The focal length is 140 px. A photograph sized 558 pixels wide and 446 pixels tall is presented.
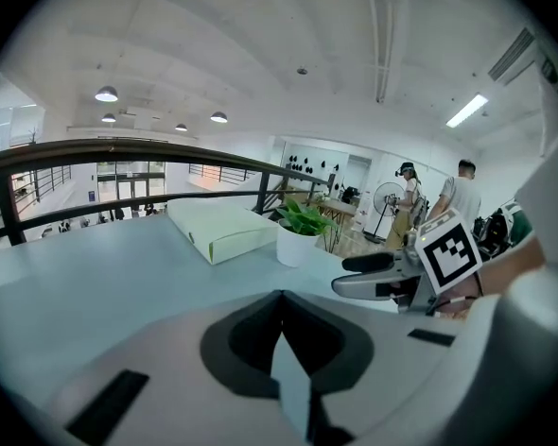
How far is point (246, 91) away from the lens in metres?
3.578

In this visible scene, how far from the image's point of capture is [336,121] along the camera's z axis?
306.2 cm

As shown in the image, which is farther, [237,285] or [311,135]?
[311,135]

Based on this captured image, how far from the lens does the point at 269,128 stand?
157.98 inches

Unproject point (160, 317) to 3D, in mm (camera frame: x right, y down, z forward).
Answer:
(-174, 139, 151)

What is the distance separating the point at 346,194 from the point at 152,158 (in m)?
6.051

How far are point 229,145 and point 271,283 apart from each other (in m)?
6.226

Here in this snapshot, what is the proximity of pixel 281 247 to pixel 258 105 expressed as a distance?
5.411m

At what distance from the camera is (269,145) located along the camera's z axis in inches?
175.81

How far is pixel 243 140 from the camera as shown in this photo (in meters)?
4.841

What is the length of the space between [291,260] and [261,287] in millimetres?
103

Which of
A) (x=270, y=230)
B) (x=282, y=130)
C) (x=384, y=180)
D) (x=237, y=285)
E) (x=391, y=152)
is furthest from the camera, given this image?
(x=282, y=130)

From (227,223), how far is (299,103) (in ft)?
15.191

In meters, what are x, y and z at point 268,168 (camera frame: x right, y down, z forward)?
(-0.084, -0.419, 1.051)

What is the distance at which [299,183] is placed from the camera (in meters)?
5.555

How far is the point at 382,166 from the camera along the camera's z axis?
3252 mm

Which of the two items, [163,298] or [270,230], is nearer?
[163,298]

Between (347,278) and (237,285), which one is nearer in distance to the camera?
(347,278)

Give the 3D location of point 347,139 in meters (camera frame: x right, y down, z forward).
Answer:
(1.713, -2.094, 3.052)

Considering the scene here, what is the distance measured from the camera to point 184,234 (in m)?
0.360

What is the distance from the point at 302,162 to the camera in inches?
222.93

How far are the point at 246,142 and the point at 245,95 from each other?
1662 millimetres

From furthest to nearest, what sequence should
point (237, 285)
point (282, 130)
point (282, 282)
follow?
point (282, 130) → point (282, 282) → point (237, 285)
